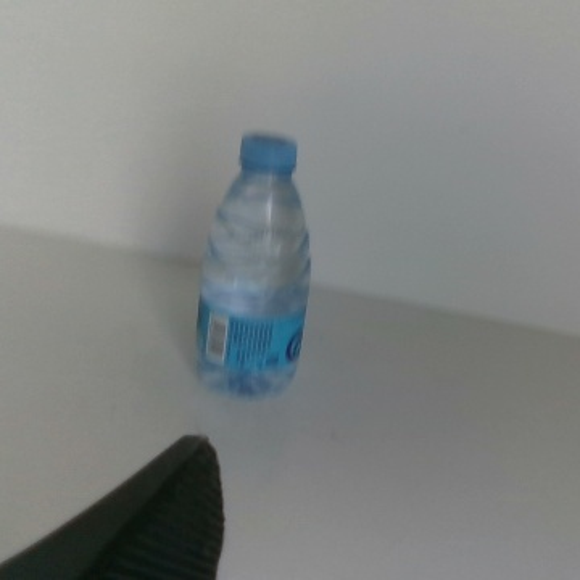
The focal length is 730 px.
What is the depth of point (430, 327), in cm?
62.4
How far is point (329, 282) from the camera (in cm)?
64.5
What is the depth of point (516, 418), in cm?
51.6
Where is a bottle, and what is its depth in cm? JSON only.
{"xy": [255, 290], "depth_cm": 43.5}
